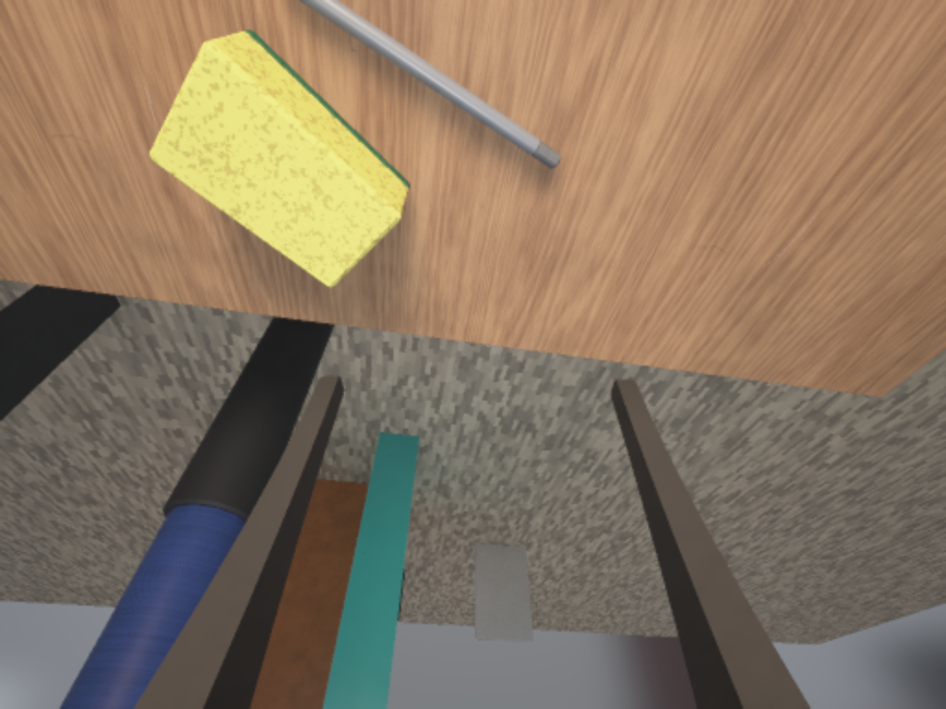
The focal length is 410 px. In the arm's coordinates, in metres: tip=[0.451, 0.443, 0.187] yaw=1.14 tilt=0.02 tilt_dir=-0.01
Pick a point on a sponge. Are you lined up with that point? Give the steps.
Sponge: at (278, 157)
Going straight down, the gripper lands at: (476, 219)
Error right in the image ≈ -0.080 m
Error up in the image ≈ 0.043 m
Image right, in the arm's axes = (cos(yaw), sin(yaw)) = (cos(1.14), sin(1.14)) = (0.418, 0.909)
Image up, in the arm's axes = (-sin(yaw), cos(yaw)) = (-0.909, 0.418)
Move = error right × image right + error up × image up = -0.080 × (0.418, 0.909) + 0.043 × (-0.909, 0.418) = (-0.073, -0.055) m
Target = tip + move = (0.451, 0.443) + (-0.073, -0.055) = (0.378, 0.388) m
Length of the move = √((-0.073)² + (-0.055)²) = 0.091 m
Lined up (within 0.02 m)? 0.091 ≥ 0.02, so no
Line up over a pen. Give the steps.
Pen: at (433, 78)
Going straight down, the gripper lands at: (476, 219)
Error right in the image ≈ -0.019 m
Error up in the image ≈ 0.065 m
Image right, in the arm's axes = (cos(yaw), sin(yaw)) = (cos(1.14), sin(1.14)) = (0.418, 0.909)
Image up, in the arm's axes = (-sin(yaw), cos(yaw)) = (-0.909, 0.418)
Move = error right × image right + error up × image up = -0.019 × (0.418, 0.909) + 0.065 × (-0.909, 0.418) = (-0.067, 0.010) m
Target = tip + move = (0.451, 0.443) + (-0.067, 0.010) = (0.384, 0.453) m
Length of the move = √((-0.067)² + 0.010²) = 0.068 m
Already lined up (within 0.02 m)? 0.068 ≥ 0.02, so no
